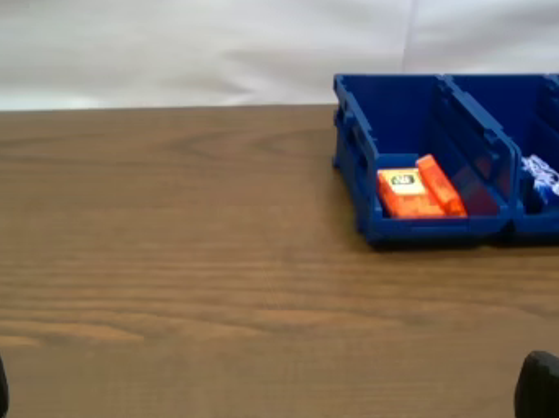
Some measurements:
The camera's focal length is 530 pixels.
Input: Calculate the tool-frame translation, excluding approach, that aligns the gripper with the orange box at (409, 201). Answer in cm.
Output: 9.9 cm to the right, then 11.0 cm down
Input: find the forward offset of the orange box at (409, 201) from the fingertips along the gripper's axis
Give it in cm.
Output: 28.2 cm
